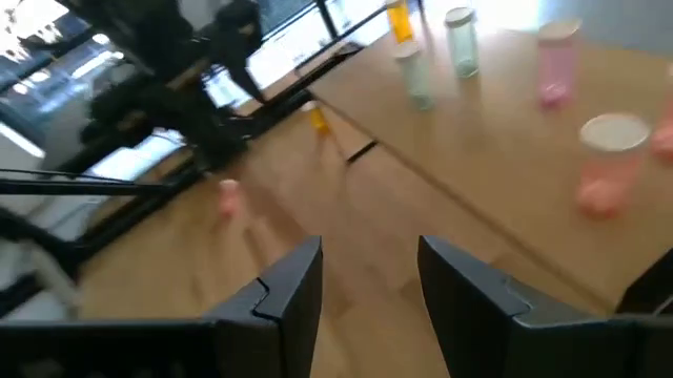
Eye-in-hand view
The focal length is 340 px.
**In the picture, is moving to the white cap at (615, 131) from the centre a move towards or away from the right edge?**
Towards.

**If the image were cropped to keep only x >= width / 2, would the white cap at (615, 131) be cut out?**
No.

